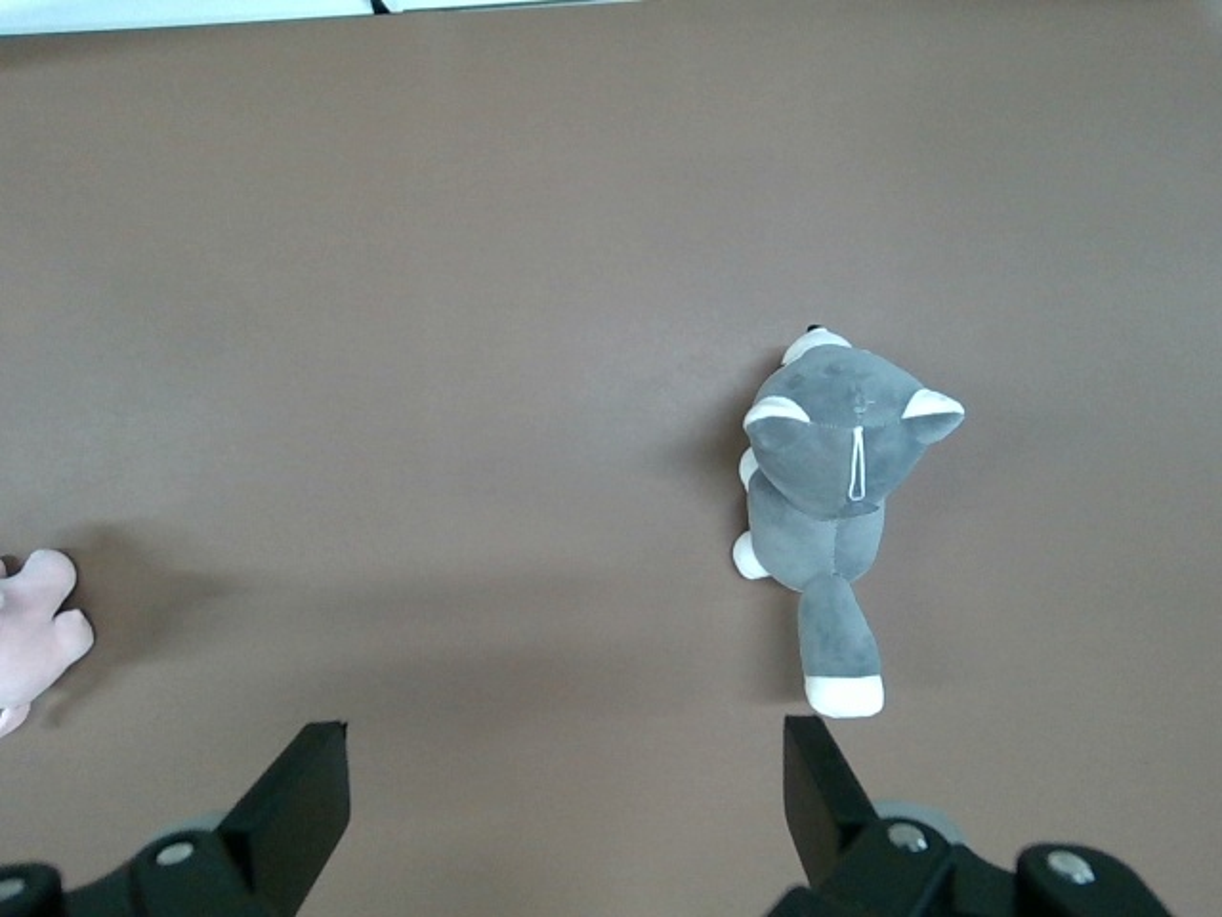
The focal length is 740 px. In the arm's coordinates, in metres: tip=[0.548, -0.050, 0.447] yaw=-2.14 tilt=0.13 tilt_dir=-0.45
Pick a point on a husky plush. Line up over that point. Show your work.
Husky plush: at (837, 425)
Spot straight below the gripper: (607, 539)
Gap right in the picture ≈ 0.149 m
Gap up in the picture ≈ 0.083 m
Picture right, in the arm's axes = (cos(yaw), sin(yaw)) = (cos(-2.14), sin(-2.14)) = (-0.539, -0.842)
Picture up, in the arm's axes = (-sin(yaw), cos(yaw)) = (0.842, -0.539)
Move = gap right × picture right + gap up × picture up = 0.149 × (-0.539, -0.842) + 0.083 × (0.842, -0.539) = (-0.010, -0.170) m
New position = tip + move = (0.548, -0.050) + (-0.010, -0.170) = (0.538, -0.220) m
Distance to move = √((-0.010)² + (-0.170)²) = 0.170 m
Already lined up (within 0.02 m)? 0.170 ≥ 0.02, so no
